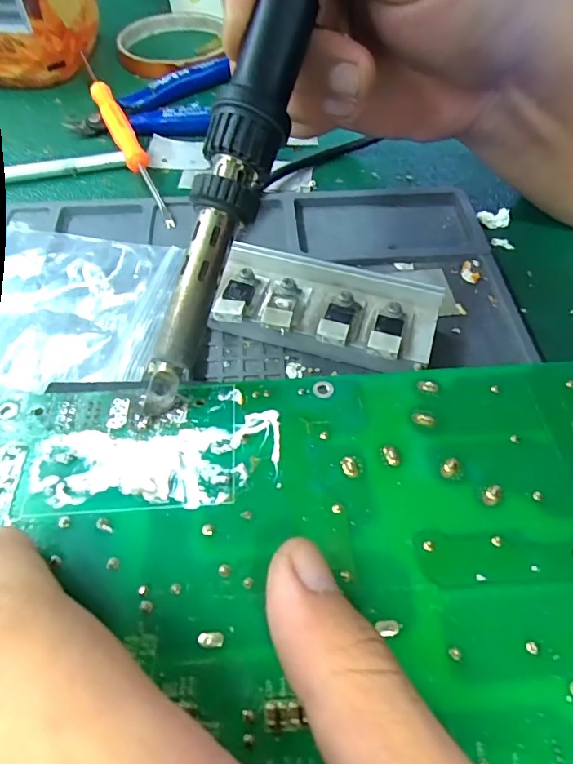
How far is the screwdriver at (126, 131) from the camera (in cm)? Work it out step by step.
Edge pixels: (81, 54), (173, 228)
Real size parallel to the image plane: about 10.6 cm
Apparent size = sqrt((173 - 81)^2 + (228 - 54)^2) = 197 px
Focal length: about 480 px
Distance = focal length * real size / apparent size = 480 * 10.6 / 197 = 25.8 cm
